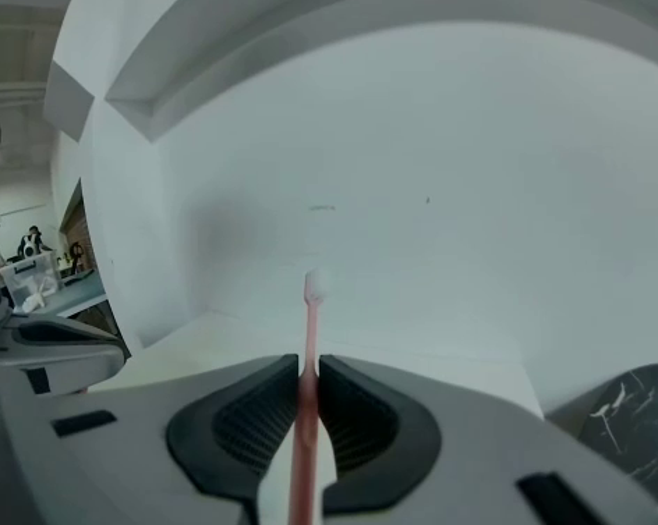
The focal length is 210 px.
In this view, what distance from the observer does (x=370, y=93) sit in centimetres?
26.0

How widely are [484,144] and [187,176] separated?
2.026 feet

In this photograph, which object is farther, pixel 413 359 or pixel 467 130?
pixel 413 359

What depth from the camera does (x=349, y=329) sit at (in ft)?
1.384

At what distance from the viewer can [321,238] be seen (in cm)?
37.6

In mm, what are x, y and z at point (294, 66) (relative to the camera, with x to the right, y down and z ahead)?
(-48, -335, 273)

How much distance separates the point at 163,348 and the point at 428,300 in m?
0.598

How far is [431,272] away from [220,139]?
48.5 cm

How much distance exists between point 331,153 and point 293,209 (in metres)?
0.121

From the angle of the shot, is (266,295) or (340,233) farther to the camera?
(266,295)

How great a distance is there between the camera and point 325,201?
348 millimetres

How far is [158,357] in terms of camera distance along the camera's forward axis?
38.1 centimetres

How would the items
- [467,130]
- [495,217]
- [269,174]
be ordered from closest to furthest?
[467,130]
[495,217]
[269,174]

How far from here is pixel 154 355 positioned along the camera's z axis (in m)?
0.383

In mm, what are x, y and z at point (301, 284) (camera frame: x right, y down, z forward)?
(-55, 46, 427)

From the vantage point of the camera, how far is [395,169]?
291 millimetres

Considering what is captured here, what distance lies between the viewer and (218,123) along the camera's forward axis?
362mm

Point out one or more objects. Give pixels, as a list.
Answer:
- toothbrush (308,365)
